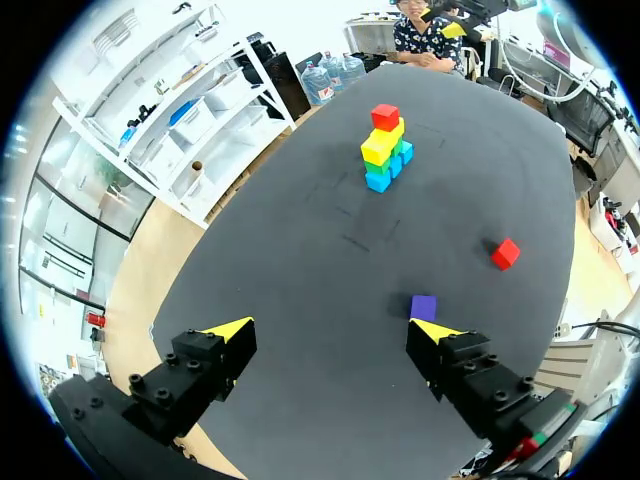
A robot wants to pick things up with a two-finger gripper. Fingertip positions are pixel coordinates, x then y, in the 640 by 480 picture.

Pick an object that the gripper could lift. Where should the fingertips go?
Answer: [[358, 138], [409, 122]]

